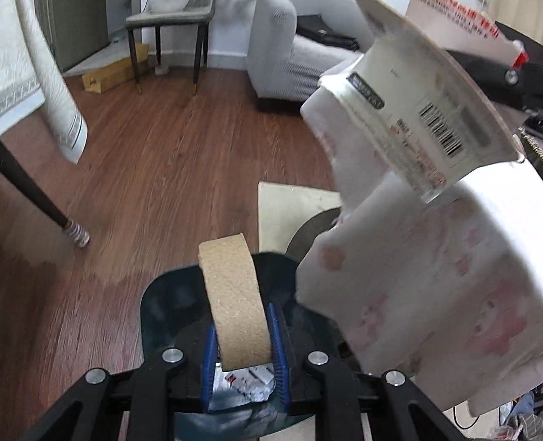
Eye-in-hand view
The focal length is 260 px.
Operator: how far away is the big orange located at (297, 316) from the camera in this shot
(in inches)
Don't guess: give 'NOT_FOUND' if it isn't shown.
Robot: NOT_FOUND
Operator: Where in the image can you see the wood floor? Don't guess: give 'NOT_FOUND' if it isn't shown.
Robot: (170, 165)
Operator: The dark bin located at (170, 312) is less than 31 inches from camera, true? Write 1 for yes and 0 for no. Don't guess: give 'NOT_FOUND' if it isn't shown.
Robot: 1
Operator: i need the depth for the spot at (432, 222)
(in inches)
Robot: 5.9
